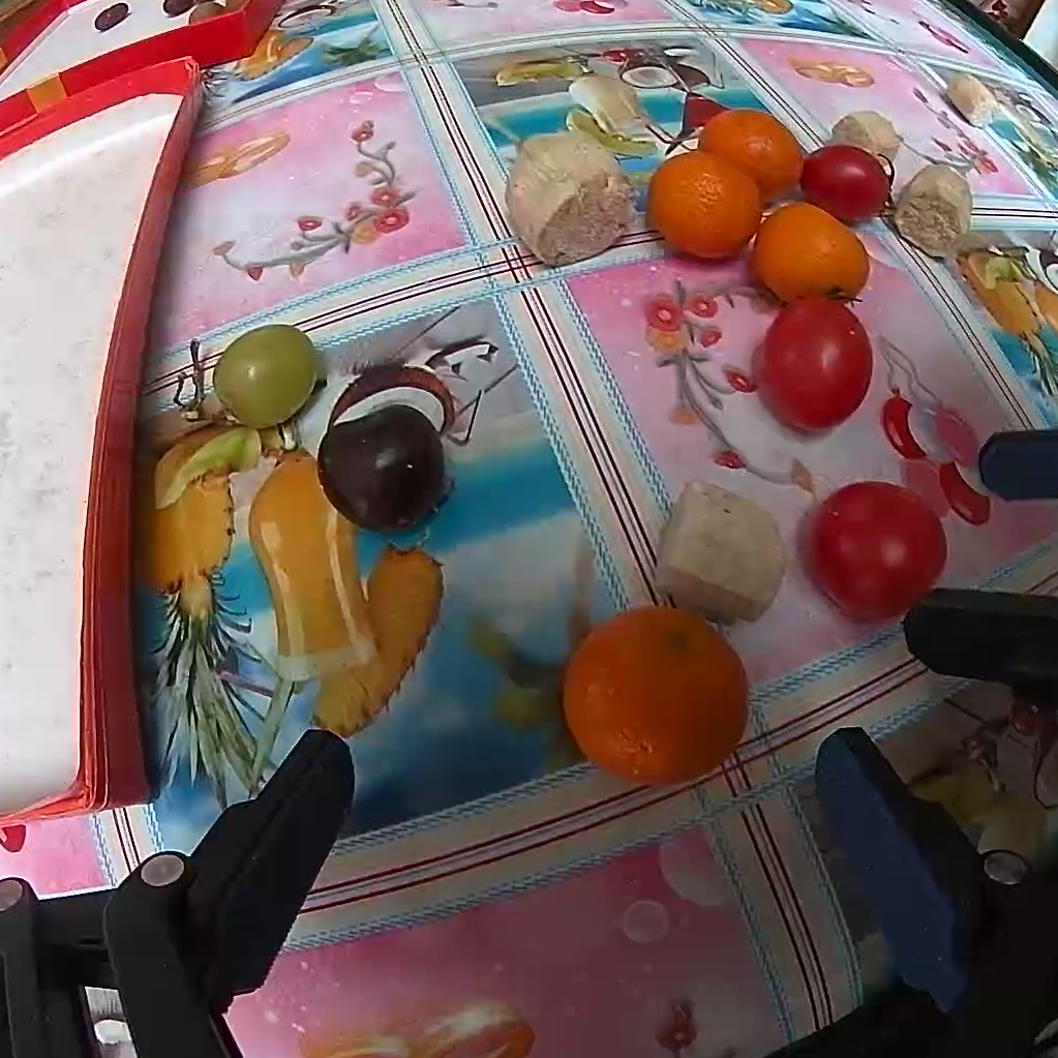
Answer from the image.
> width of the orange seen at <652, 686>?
Approximately 3.4cm.
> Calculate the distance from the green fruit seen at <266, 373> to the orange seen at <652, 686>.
11.6cm or so.
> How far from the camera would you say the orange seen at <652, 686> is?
The depth is 11.0cm.
